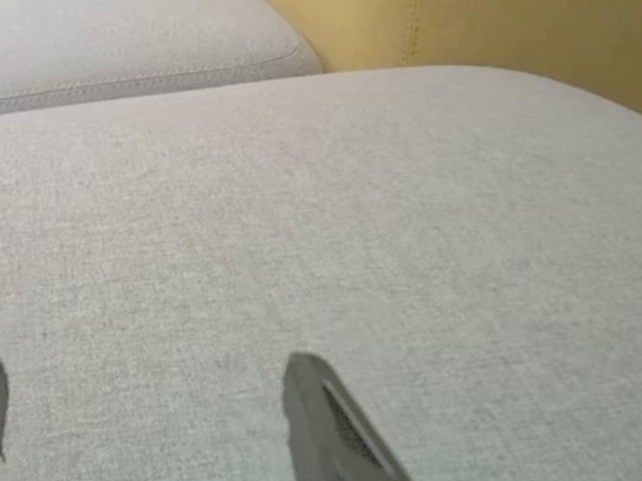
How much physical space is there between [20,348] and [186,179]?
0.130 meters

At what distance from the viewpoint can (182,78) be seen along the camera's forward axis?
60.6 centimetres

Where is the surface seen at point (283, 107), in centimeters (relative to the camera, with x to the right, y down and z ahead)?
(-2.3, -7.6, 41.0)

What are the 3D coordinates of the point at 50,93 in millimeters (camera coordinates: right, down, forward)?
(-228, -129, 567)

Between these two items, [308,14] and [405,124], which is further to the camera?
[308,14]

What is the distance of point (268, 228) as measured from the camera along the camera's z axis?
11.14 inches

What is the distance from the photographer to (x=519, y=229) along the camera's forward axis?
11.76 inches

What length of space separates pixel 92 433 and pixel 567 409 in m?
0.137

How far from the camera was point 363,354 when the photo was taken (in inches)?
8.83

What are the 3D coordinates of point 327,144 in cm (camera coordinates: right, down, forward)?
(0.2, -4.7, 35.9)

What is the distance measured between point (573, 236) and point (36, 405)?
21.5cm

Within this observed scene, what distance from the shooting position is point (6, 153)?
33.7cm

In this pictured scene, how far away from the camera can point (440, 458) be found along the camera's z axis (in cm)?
19.4

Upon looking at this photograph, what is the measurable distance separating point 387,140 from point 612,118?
141 mm

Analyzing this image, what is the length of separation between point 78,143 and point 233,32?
34.2cm

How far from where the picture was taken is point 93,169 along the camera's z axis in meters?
0.321

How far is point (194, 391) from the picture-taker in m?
0.201

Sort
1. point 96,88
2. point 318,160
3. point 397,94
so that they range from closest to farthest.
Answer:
point 318,160 → point 397,94 → point 96,88

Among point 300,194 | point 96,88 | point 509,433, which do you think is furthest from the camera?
point 96,88

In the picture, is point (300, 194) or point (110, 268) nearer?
point (110, 268)

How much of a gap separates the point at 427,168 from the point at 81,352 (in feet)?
0.631

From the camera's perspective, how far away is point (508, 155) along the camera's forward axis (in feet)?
1.191

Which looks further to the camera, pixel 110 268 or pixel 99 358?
pixel 110 268
